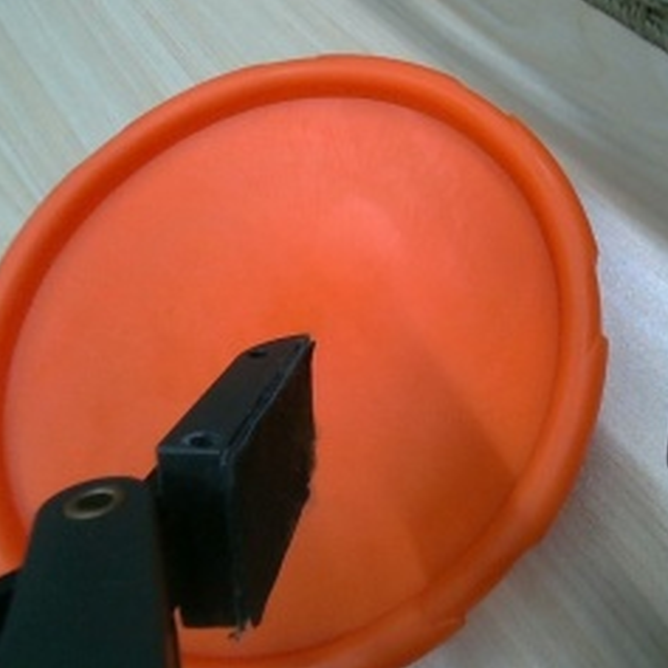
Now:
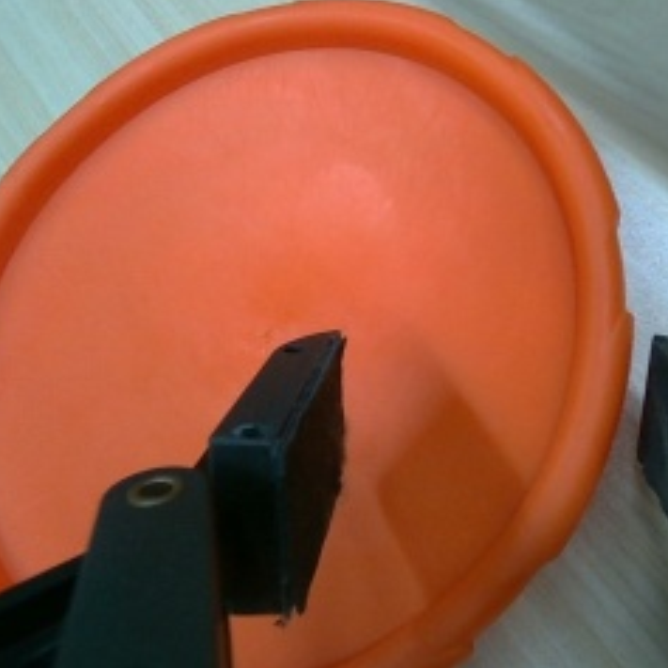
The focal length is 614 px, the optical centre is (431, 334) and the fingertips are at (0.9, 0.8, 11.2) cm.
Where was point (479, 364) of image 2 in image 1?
[474, 377]
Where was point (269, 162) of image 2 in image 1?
[288, 194]
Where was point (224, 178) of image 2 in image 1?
[246, 208]
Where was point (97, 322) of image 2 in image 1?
[125, 333]
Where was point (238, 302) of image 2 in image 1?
[255, 318]
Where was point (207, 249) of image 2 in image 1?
[228, 270]
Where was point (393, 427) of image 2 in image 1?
[395, 431]
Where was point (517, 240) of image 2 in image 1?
[509, 272]
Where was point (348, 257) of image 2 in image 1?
[358, 281]
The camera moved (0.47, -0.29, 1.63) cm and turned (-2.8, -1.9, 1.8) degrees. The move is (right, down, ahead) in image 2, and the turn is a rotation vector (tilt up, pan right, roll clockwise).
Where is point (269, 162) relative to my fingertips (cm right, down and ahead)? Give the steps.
In image 1: (288, 194)
Lens distortion: small
With the camera's turn undone = (288, 194) rotated by (2.8, 1.9, -1.8) degrees = (303, 167)
Parallax in x = 303 − 269 = 34 px
Pixels from centre = 303 − 431 = -128 px
Depth = (focal length × move right − pixels from centre × move ahead) ÷ parallax = (614 × 0.47 − (-128) × 1.63) ÷ 34 = (288.58 − (-208.64)) ÷ 34 = 497.22 ÷ 34 = 14.6 cm
Right of the camera = (x − centre x) × depth ÷ focal length = (269 − 431) × 14.6 ÷ 614 = -3.9 cm
Down from the camera = (y − centre y) × depth ÷ focal length = (162 − 334) × 14.6 ÷ 614 = -4.1 cm
Offset = (right, down, depth) − fingertips = (-3.9, -4.1, 14.6) − (0.9, 0.8, 11.2) = (-4.8, -4.9, 3.4) cm
Between the fingers? no
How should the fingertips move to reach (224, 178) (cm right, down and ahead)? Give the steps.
In image 1: (246, 208)
Lens distortion: small
With the camera's turn undone = (246, 208) rotated by (2.8, 1.9, -1.8) degrees = (262, 183)
Parallax in x = 262 − 224 = 38 px
Pixels from centre = 262 − 431 = -169 px
Depth = (focal length × move right − pixels from centre × move ahead) ÷ parallax = (614 × 0.47 − (-169) × 1.63) ÷ 38 = (288.58 − (-275.47)) ÷ 38 = 564.05 ÷ 38 = 14.8 cm
Right of the camera = (x − centre x) × depth ÷ focal length = (224 − 431) × 14.8 ÷ 614 = -5.0 cm
Down from the camera = (y − centre y) × depth ÷ focal length = (178 − 334) × 14.8 ÷ 614 = -3.8 cm
Offset = (right, down, depth) − fingertips = (-5.0, -3.8, 14.8) − (0.9, 0.8, 11.2) = (-5.9, -4.6, 3.6) cm
Between the fingers? no
